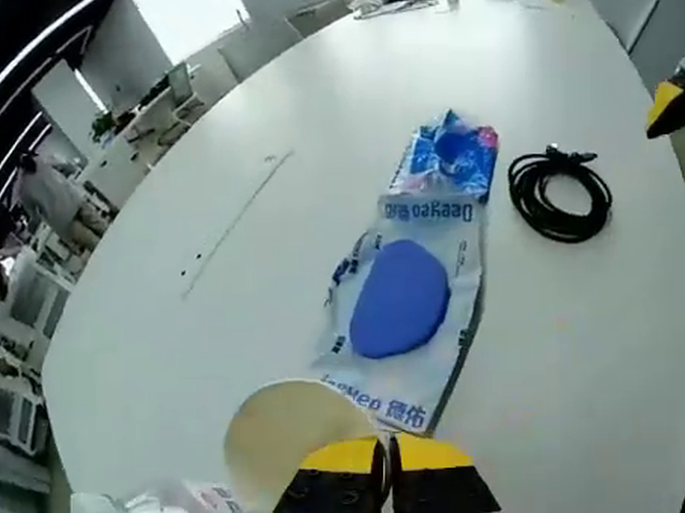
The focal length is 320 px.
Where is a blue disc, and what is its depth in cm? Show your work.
Pixel: (400, 299)
Opposite edges: (363, 289), (443, 321)
Span in the image = sqrt((443 - 363)**2 + (321 - 289)**2) = 86 px
Physical span ~ 7.4 cm
Distance = focal length * physical span / span in the image = 320 * 7.4 / 86 = 27.5 cm
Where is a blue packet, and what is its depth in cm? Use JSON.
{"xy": [450, 156], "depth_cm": 33.1}
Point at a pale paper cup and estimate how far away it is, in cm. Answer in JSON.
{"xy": [290, 435], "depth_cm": 11.2}
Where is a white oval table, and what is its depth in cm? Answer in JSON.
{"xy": [196, 329], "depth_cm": 32.6}
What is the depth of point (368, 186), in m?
0.357
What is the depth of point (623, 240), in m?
0.240
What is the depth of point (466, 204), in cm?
27.3
